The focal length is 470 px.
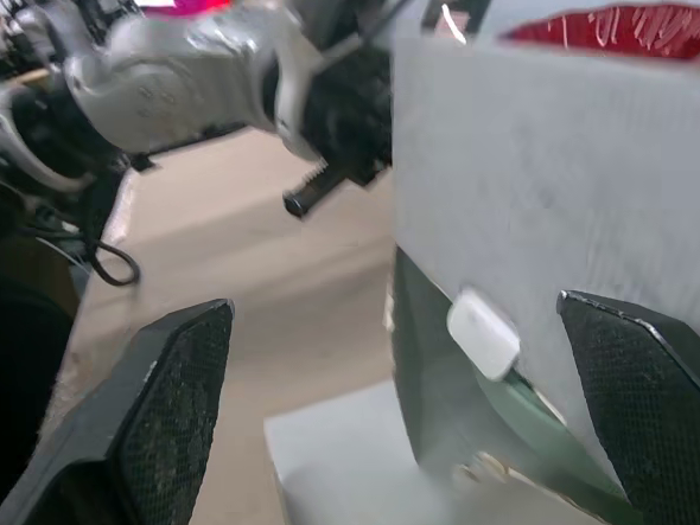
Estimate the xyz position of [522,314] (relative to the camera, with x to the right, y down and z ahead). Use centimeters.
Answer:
(4.3, 1.3, 11.3)

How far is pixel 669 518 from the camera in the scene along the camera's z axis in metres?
0.07

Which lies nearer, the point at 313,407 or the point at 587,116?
the point at 587,116

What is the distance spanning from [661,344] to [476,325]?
2.44 inches

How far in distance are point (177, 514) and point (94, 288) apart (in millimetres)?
374

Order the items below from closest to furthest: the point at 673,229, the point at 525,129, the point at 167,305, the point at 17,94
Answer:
the point at 673,229
the point at 525,129
the point at 17,94
the point at 167,305

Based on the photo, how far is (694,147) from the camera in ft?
0.24

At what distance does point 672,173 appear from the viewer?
7.7 centimetres

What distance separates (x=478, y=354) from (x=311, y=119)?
137 mm

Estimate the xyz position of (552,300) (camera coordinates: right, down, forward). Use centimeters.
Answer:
(4.6, 0.9, 10.4)

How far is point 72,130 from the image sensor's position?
26.4cm

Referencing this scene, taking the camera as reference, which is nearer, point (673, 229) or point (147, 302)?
point (673, 229)

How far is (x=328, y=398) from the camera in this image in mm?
236

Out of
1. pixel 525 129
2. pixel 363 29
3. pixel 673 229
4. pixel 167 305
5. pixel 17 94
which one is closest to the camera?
pixel 673 229

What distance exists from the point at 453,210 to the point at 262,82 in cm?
15.5

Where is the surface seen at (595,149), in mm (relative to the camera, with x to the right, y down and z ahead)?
(48, -22, 89)

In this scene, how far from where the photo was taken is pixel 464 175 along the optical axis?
127 millimetres

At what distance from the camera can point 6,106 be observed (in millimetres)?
260

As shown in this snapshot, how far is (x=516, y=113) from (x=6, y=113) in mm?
279

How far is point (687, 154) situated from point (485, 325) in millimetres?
63

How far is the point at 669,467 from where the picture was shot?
0.06 m

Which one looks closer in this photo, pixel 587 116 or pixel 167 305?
pixel 587 116

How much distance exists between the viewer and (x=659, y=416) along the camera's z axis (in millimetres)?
66
